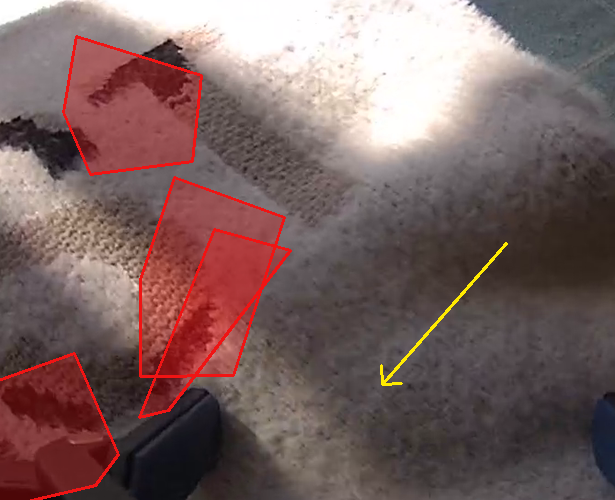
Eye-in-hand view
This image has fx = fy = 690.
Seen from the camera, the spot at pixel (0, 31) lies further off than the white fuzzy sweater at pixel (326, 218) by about 2.7 inches.
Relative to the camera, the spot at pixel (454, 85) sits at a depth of 7.2 inches.
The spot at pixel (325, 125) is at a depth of 7.8 inches.
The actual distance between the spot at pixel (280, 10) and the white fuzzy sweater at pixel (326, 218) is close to 3.8 inches.
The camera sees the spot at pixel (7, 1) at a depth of 14.1 inches.
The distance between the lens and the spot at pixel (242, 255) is 6.8 inches.
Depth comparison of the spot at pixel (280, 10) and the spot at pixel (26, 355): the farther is the spot at pixel (280, 10).
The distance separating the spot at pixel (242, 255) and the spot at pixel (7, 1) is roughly 11.2 inches.
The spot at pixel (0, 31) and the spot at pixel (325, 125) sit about 5.6 inches from each other.
